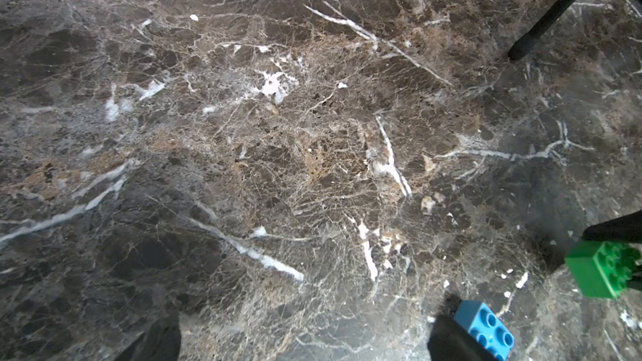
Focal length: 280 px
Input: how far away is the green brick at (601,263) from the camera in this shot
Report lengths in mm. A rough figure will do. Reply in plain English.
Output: From the lens, the green brick at (601,263) is about 215 millimeters away.
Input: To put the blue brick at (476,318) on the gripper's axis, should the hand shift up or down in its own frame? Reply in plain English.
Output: In the gripper's own frame, pointing straight at the blue brick at (476,318) requires the gripper to move down.
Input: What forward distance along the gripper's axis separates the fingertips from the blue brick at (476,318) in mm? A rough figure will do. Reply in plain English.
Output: Along the tool axis, the blue brick at (476,318) sits beyond the tool tip by 68 millimeters.
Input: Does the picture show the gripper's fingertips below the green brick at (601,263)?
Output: Yes.
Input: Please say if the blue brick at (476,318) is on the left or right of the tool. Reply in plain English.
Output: The lateral correction needed for the blue brick at (476,318) is to the right.
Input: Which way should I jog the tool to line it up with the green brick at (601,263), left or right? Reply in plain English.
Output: To line up with the green brick at (601,263), the gripper must shift right.
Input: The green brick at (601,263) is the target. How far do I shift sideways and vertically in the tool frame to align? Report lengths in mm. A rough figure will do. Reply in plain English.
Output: The alignment correction needed for the green brick at (601,263) in gripper coordinates is 233 millimeters to the right and 69 millimeters down.
